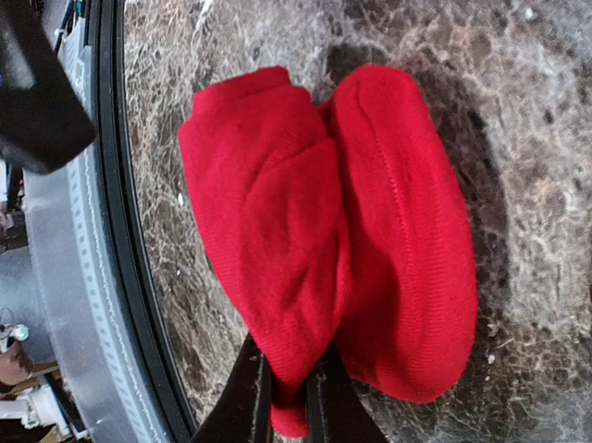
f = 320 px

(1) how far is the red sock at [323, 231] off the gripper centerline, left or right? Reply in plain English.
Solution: 0.006 meters right, more or less.
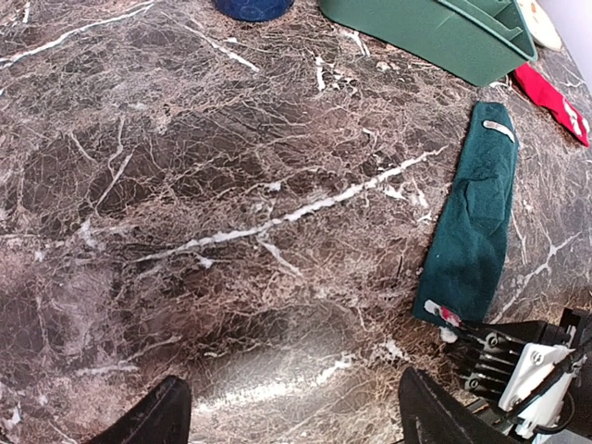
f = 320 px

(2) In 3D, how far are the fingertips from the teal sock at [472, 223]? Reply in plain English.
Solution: 0.222 meters from the fingertips.
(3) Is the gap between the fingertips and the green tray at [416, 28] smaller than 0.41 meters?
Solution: Yep.
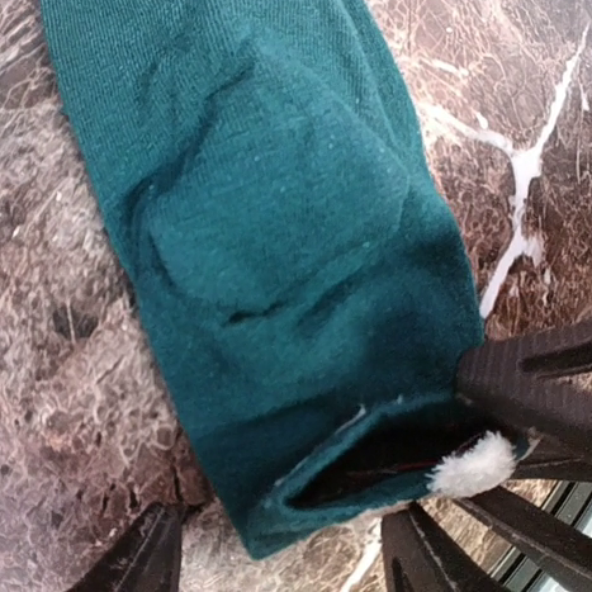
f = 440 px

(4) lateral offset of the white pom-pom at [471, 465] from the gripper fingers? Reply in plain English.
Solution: Around 0.038 meters right.
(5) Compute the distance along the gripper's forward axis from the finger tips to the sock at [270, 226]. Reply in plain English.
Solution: Around 0.022 meters forward.
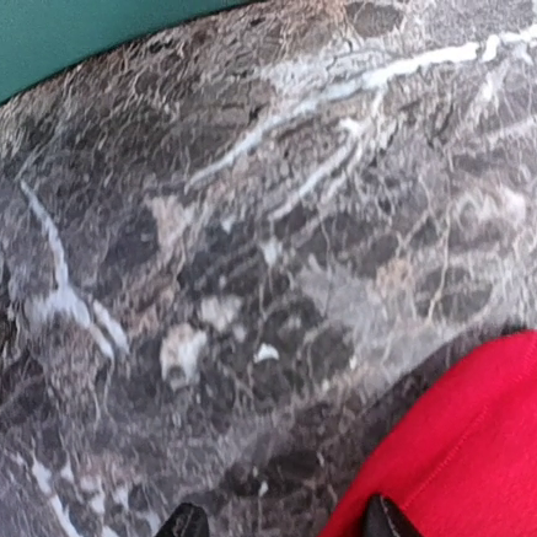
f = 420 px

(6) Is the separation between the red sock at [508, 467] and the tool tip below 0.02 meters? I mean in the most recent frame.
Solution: Nope.
